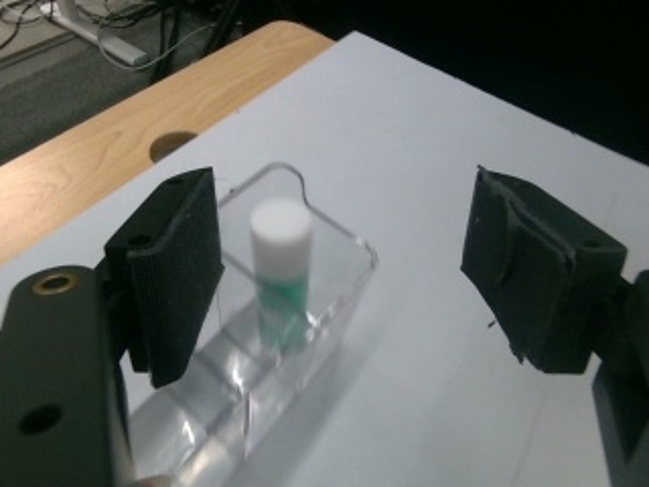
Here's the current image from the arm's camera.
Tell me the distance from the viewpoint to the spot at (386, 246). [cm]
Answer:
30.6
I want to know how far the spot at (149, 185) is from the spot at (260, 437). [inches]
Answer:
7.5
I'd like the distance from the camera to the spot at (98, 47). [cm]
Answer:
150.9
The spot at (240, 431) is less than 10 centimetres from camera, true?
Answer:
No.
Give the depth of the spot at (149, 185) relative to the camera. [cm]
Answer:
31.0
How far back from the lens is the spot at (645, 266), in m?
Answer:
0.327
